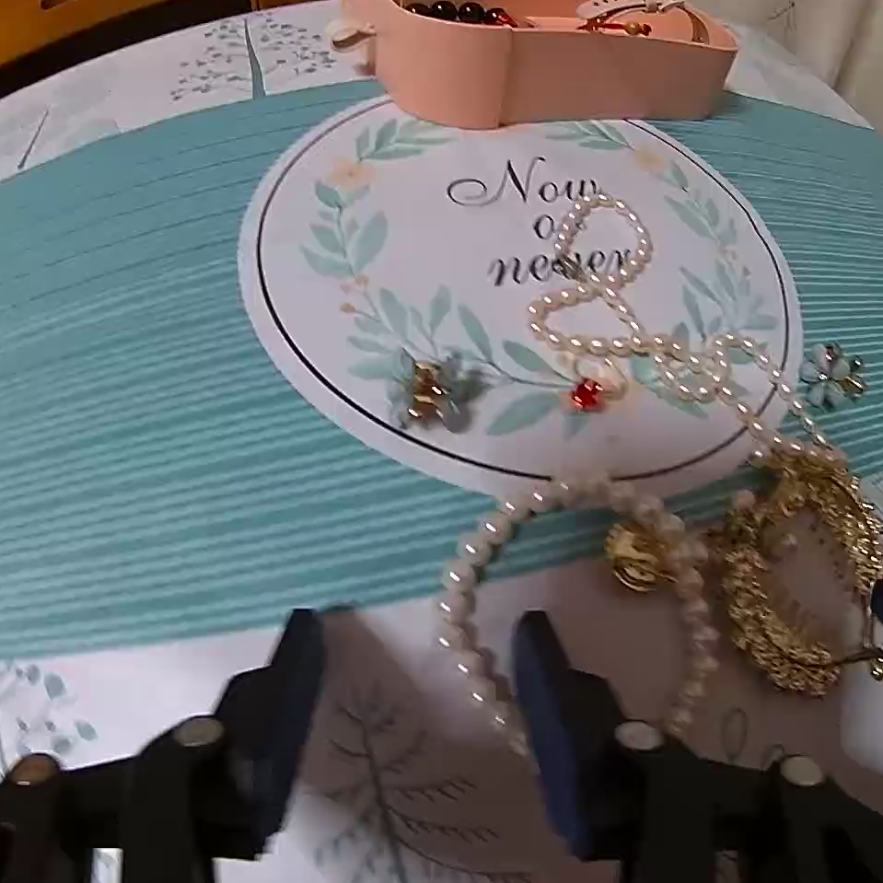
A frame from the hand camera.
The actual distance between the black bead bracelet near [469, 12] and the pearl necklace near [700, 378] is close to 0.244 meters.
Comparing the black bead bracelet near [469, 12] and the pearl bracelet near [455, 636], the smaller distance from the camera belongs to the pearl bracelet.
